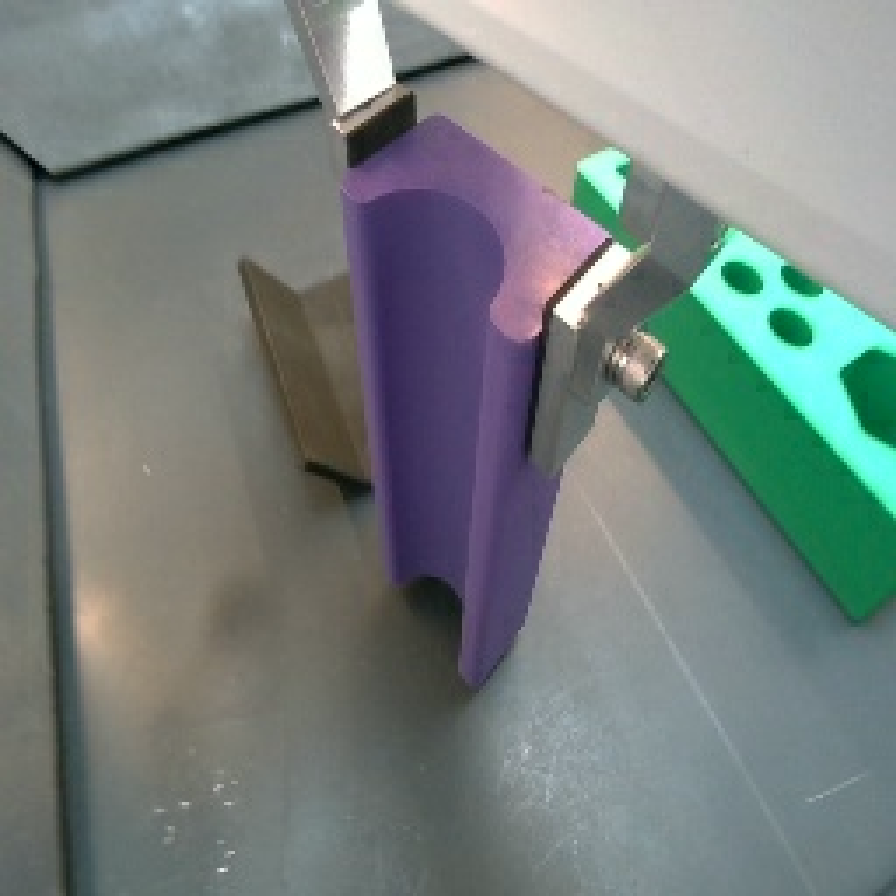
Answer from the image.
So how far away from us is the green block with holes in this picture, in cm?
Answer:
25.1 centimetres
